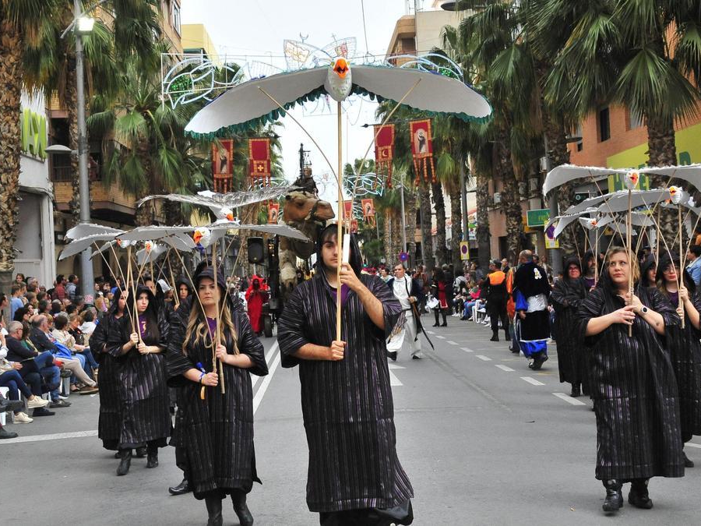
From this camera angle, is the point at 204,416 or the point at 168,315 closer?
the point at 204,416

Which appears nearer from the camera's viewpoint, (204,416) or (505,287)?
(204,416)

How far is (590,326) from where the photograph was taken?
21.6ft

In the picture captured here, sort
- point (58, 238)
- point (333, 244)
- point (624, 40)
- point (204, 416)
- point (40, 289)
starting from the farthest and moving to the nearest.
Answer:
point (58, 238) → point (40, 289) → point (624, 40) → point (204, 416) → point (333, 244)

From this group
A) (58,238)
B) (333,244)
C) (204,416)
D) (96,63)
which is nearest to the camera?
(333,244)

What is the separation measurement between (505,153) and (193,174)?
14.9 meters

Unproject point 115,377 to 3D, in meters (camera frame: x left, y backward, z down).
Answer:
(2.17, -9.35, 1.06)

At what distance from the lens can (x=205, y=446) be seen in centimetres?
667

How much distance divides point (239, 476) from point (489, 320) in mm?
25463

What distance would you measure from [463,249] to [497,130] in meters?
10.1

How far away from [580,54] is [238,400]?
46.6ft

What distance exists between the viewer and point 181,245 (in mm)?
10782

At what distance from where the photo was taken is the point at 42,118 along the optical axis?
3165cm

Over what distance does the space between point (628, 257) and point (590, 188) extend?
30.6 meters

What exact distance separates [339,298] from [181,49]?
63.6 m

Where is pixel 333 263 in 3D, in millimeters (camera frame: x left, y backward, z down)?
(90, -5396, 0)

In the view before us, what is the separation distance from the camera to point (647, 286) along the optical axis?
25.3 ft

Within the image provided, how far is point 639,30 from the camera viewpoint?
18091 millimetres

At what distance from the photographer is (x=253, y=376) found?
15.8 m

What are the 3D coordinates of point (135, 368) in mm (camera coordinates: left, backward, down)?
(1893, -8909, 928)

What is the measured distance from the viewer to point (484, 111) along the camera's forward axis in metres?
6.15

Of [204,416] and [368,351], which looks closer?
[368,351]

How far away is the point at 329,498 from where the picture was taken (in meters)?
5.37
